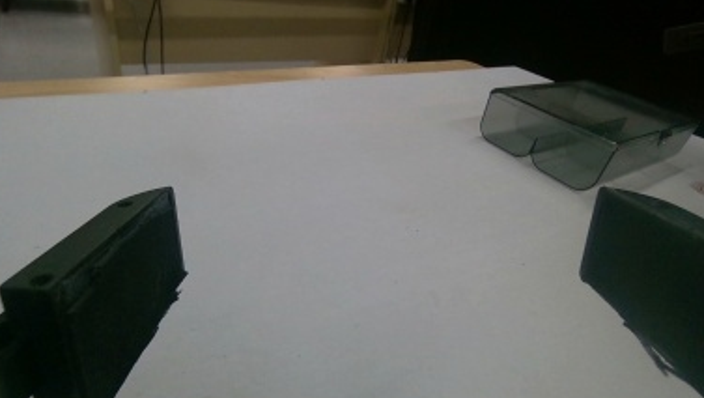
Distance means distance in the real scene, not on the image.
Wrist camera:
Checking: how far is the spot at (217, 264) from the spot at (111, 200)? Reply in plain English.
Going straight from the spot at (217, 264) to the spot at (111, 200) covers 0.085m.
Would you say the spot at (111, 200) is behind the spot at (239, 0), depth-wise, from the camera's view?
no
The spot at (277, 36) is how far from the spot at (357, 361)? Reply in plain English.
Measured point to point, the spot at (357, 361) and the spot at (277, 36) are 1.634m apart.
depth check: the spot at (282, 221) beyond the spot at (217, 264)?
yes
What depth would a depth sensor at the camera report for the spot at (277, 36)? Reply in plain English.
The distance from the camera to the spot at (277, 36) is 1.610m.
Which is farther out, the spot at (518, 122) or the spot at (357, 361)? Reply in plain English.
Comparing the spot at (357, 361) and the spot at (518, 122), the more distant object is the spot at (518, 122).
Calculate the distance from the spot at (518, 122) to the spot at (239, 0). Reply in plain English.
The spot at (518, 122) and the spot at (239, 0) sit about 1.385m from each other.
